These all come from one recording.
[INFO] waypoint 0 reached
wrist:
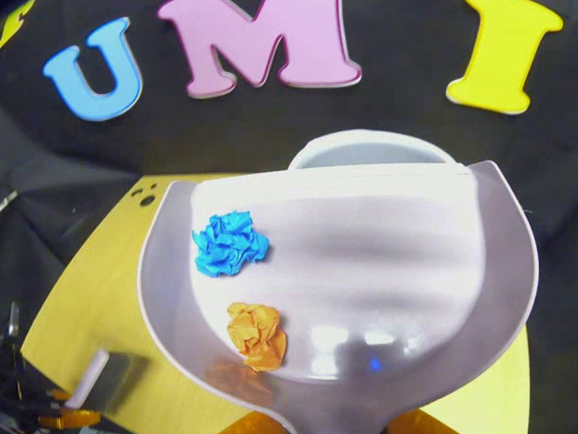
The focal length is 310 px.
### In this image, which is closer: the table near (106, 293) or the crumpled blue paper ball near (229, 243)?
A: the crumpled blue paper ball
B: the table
A: the crumpled blue paper ball

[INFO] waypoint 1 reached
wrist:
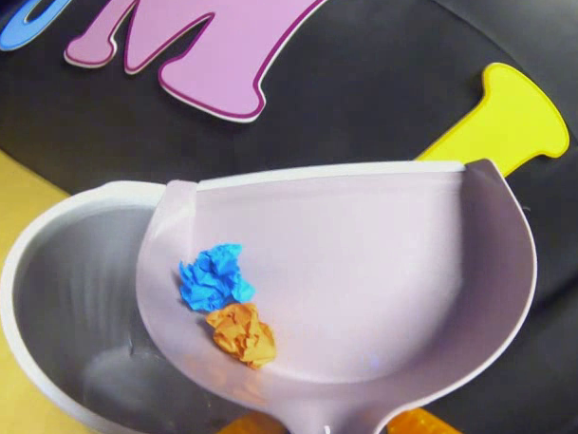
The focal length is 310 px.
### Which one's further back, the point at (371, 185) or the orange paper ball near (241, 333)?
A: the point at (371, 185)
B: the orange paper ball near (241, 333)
A: the point at (371, 185)

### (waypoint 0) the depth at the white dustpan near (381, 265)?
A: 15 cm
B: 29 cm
A: 15 cm

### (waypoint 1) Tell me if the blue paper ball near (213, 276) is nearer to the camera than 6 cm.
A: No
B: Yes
A: No

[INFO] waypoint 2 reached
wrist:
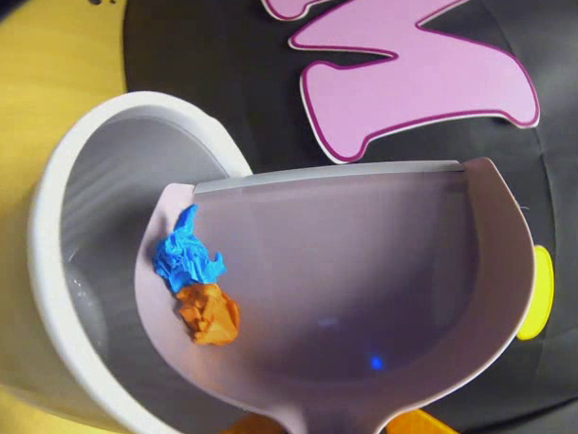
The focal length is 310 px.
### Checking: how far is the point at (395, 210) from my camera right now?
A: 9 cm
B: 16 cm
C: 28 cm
B: 16 cm

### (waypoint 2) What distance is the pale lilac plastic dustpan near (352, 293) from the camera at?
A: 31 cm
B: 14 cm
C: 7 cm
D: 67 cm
B: 14 cm

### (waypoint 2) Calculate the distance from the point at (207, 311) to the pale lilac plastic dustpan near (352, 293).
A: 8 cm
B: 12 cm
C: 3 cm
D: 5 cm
A: 8 cm

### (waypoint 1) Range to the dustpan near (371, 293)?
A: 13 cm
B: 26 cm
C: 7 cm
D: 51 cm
A: 13 cm

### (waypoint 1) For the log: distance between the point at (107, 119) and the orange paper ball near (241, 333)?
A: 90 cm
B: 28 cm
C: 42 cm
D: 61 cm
C: 42 cm

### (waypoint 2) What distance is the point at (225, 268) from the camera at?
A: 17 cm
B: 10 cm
A: 17 cm

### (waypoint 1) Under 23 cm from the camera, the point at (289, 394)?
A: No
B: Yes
B: Yes

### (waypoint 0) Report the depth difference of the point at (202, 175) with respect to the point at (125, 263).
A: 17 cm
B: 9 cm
A: 17 cm

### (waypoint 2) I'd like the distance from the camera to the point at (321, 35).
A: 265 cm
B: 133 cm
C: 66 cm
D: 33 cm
D: 33 cm

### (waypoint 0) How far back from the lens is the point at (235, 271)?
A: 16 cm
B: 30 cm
A: 16 cm

